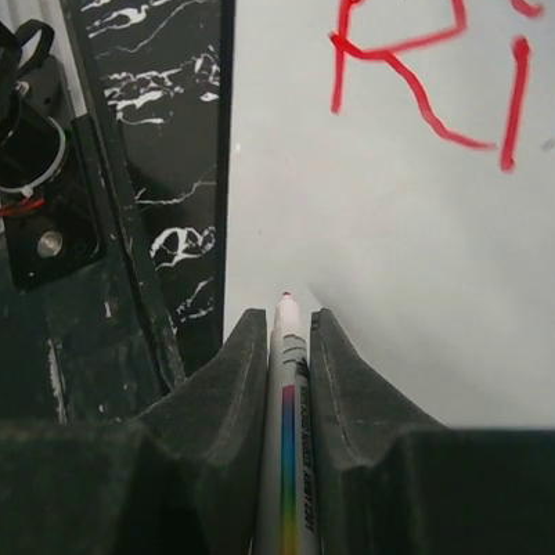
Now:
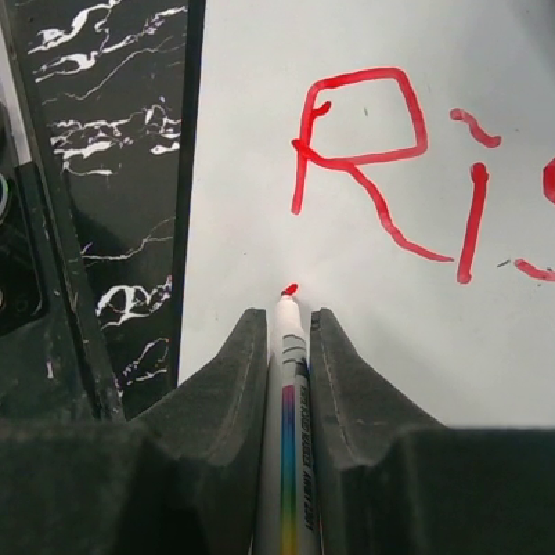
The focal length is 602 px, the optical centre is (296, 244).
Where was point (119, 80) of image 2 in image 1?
[169, 32]
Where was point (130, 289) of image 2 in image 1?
[183, 231]
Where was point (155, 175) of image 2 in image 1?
[204, 121]
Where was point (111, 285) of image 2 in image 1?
[164, 228]
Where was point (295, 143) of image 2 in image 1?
[333, 37]
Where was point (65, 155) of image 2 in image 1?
[118, 106]
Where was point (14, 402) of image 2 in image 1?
[75, 339]
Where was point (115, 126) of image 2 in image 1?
[166, 76]
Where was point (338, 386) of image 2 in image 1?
on the gripper
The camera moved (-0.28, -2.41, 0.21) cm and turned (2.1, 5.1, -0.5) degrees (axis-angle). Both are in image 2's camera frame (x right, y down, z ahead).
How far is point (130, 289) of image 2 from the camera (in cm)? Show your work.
Match in image 1: (183, 231)
Lens distortion: small
With the camera's turn undone = (183, 231) rotated by (-2.1, -5.1, 0.5) degrees = (126, 252)
Shift in y = 252 - 289 = -37 px
Pixels from centre = 252 - 244 = 8 px
Depth = (focal length * move down - pixels from centre * move ahead) / shift = (602 * (-2.41) - 8 * 0.21) / (-37) = (-1450.82 - 1.68) / (-37) = -1452.5 / (-37) = 39.3 cm
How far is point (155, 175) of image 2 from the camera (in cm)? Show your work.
Match in image 1: (204, 121)
Lens distortion: small
With the camera's turn undone = (204, 121) rotated by (-2.1, -5.1, 0.5) degrees = (150, 141)
Shift in y = 141 - 175 = -34 px
Pixels from centre = 141 - 244 = -103 px
Depth = (focal length * move down - pixels from centre * move ahead) / shift = (602 * (-2.41) - (-103) * 0.21) / (-34) = (-1450.82 - (-21.63)) / (-34) = -1429.19 / (-34) = 42.0 cm
